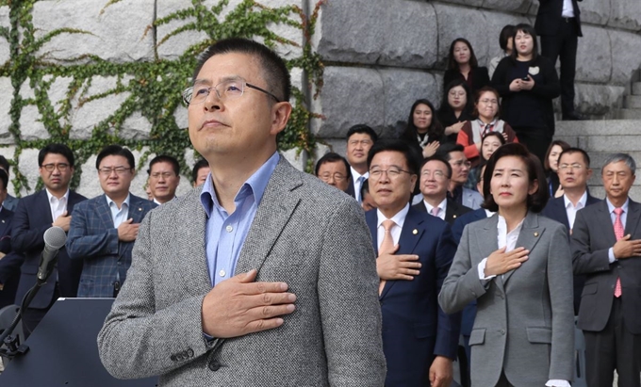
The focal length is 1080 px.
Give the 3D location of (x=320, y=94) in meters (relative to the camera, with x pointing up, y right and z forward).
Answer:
(0.93, 0.00, 10.12)

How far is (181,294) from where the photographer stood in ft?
8.87

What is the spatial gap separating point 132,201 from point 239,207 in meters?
4.97

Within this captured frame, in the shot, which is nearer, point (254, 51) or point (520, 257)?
point (254, 51)

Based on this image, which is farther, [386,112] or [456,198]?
[386,112]

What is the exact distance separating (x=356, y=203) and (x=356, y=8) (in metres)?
7.81

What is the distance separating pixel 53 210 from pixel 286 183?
5768 millimetres

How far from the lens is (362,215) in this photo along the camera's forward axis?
2746 mm

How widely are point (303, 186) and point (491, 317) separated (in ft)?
9.87

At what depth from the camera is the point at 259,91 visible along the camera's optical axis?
2785 mm

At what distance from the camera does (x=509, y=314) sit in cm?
550

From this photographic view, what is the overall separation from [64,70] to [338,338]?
355 inches

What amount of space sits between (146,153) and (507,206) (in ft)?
18.5

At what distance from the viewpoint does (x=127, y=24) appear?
10734mm

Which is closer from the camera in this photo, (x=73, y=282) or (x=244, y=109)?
(x=244, y=109)

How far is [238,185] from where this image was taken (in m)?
2.79

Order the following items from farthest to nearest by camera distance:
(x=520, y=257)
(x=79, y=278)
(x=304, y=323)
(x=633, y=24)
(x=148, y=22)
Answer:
1. (x=633, y=24)
2. (x=148, y=22)
3. (x=79, y=278)
4. (x=520, y=257)
5. (x=304, y=323)

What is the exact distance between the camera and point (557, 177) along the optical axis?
379 inches

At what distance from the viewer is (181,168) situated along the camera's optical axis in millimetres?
10523

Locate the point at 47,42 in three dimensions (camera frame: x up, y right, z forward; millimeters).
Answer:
(1566, -2833, 11203)

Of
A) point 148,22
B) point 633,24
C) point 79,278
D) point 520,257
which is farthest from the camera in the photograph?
point 633,24

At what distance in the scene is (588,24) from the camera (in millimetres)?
14188

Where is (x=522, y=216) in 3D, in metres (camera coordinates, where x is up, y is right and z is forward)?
(-0.12, 1.08, 5.78)
